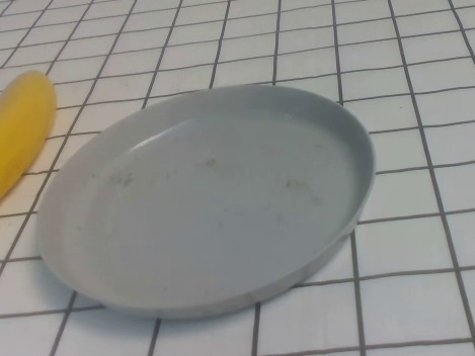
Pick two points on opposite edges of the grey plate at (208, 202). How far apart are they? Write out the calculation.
Actual span ~ 18.7 cm
Edge pixels: (42, 253), (372, 154)
Apparent span = sqrt((372 - 42)**2 + (253 - 154)**2) = 345 px
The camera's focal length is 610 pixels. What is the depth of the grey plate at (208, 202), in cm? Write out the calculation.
Depth = focal length * actual span / apparent span = 610 * 18.7 / 345 = 33.1 cm
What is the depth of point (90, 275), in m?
0.326
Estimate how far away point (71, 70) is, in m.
0.512
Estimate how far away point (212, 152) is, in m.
0.394
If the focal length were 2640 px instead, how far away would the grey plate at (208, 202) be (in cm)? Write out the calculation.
Depth = focal length * actual span / apparent span = 2640 * 18.7 / 345 = 143.1 cm
